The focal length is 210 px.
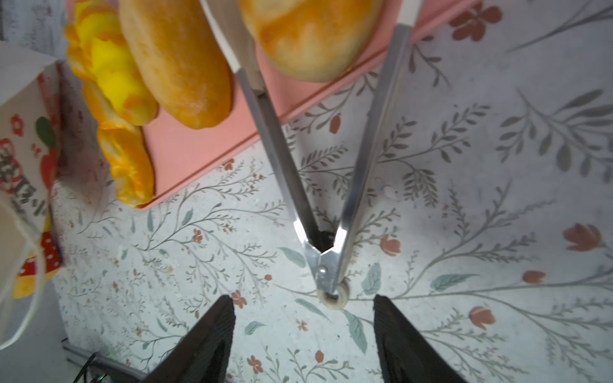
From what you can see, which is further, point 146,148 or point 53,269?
point 53,269

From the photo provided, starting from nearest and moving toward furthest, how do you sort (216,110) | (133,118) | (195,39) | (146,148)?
1. (195,39)
2. (216,110)
3. (133,118)
4. (146,148)

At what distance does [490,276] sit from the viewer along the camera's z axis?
0.112m

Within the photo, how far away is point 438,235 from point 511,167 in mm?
46

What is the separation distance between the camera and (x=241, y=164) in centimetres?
18.2

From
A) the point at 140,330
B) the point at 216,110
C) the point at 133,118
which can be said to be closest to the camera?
the point at 216,110

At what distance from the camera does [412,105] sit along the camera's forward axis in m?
0.118

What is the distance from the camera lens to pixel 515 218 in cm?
10.4

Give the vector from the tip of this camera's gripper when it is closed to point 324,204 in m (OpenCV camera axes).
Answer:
(0.015, -0.039, 0.057)

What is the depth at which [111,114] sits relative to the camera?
22.1 centimetres

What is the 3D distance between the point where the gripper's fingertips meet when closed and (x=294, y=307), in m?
0.093

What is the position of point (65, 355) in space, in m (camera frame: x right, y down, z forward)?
(-0.618, 0.408, 0.550)

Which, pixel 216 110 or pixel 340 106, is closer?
pixel 340 106

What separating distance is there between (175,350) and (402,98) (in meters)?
0.143

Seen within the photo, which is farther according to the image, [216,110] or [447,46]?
[216,110]

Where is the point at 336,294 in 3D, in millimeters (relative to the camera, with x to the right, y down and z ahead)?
(23, 73, 156)

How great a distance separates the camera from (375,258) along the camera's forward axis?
0.458ft

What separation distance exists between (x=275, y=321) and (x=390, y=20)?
0.726 ft

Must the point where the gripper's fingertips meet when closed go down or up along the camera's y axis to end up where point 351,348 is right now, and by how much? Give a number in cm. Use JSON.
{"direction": "down", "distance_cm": 6.2}

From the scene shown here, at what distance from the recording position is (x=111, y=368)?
38.1 cm

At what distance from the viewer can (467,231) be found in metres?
0.114

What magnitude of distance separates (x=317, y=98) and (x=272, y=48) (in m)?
0.034

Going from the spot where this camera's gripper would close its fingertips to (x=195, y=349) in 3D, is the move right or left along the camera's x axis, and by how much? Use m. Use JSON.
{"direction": "left", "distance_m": 0.032}

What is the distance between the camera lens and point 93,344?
434 mm

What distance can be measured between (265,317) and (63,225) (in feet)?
1.624

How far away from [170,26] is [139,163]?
0.148 m

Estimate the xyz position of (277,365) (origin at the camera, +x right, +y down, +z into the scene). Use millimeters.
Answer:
(-25, 154, 195)
